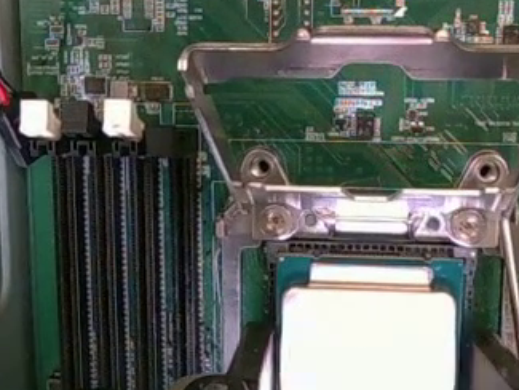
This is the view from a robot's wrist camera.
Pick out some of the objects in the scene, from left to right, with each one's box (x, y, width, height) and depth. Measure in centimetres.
- silver screw: [260, 206, 32, 31], 15.6 cm
- silver screw: [449, 208, 38, 38], 15.2 cm

